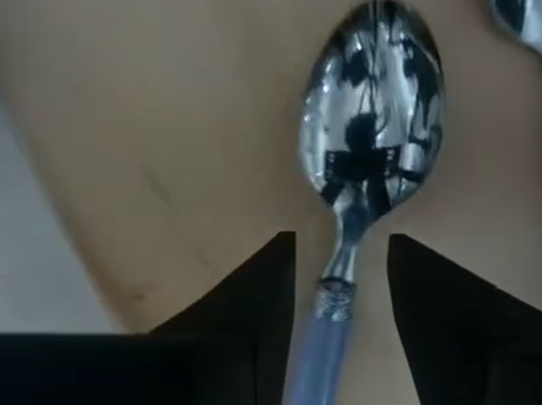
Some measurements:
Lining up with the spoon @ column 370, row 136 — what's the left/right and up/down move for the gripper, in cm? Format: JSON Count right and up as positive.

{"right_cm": 0, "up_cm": 3}

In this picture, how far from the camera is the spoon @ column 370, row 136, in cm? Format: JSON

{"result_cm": 10}

